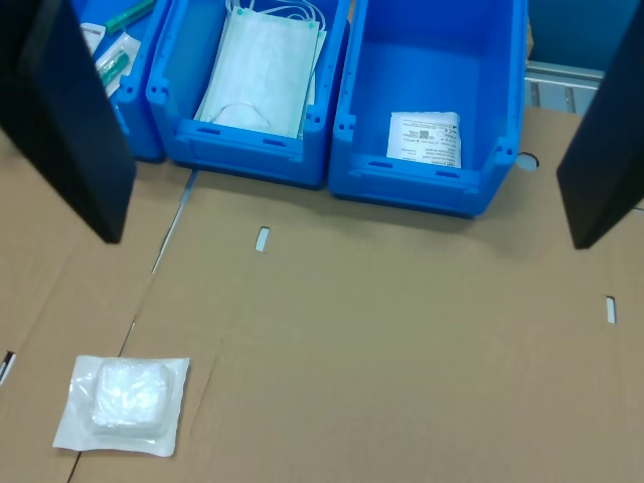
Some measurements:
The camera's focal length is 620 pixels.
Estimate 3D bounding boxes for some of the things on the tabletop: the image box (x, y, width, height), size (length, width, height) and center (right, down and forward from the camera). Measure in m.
- white gauze package: [53, 356, 136, 101], [0.084, 0.069, 0.028], [-0.146, 0.116, 0.460] m

